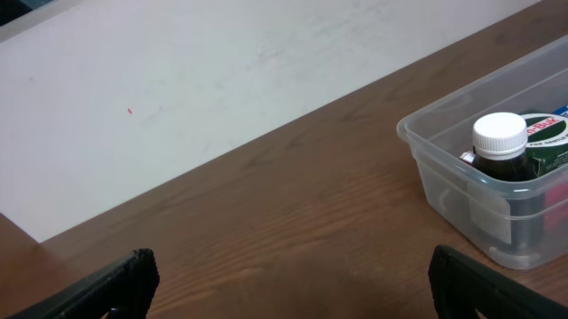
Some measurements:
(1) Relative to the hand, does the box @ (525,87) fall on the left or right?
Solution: For the box @ (525,87), it's right.
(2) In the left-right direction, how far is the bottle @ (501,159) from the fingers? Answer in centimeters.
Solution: I'd say 15.0 centimeters right.
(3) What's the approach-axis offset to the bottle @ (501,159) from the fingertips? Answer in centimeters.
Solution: It's 10.8 centimeters.
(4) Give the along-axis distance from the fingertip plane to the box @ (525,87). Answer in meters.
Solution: Roughly 0.226 meters.
